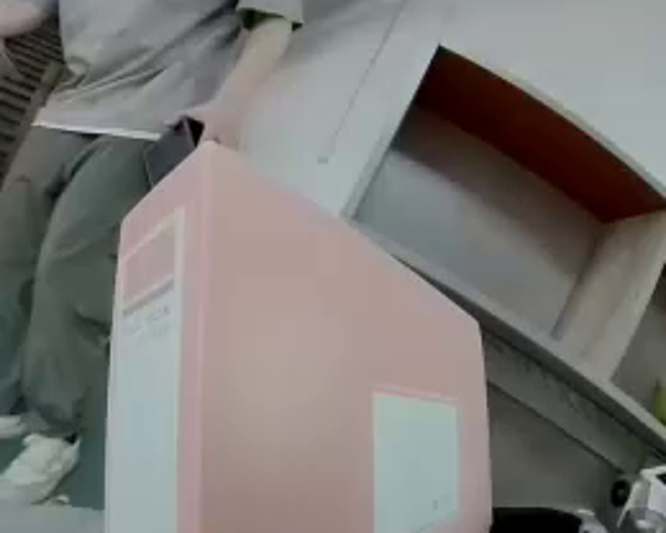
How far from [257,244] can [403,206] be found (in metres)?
0.42

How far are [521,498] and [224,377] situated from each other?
574 mm

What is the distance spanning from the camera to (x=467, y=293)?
14.79 inches

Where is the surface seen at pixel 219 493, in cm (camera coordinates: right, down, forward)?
(-2.2, 4.5, 6.6)

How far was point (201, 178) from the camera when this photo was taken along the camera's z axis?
0.10m

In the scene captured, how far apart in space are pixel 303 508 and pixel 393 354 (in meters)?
0.06

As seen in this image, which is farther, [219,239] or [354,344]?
[354,344]

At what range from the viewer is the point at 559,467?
0.48 m

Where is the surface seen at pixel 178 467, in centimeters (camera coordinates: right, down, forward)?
(-3.1, 4.0, 6.6)

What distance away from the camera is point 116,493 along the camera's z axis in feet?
0.24

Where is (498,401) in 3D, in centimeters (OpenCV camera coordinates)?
(22.0, 16.2, 48.0)

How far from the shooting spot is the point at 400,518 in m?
0.10

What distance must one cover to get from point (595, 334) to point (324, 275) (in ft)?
1.42

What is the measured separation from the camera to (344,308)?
11.2cm

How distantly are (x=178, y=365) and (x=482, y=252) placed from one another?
48.0 cm

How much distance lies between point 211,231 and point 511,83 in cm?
41.0

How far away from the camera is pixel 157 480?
7.0 centimetres

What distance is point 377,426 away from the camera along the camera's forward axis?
10.7 cm

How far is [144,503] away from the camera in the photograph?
0.227 ft
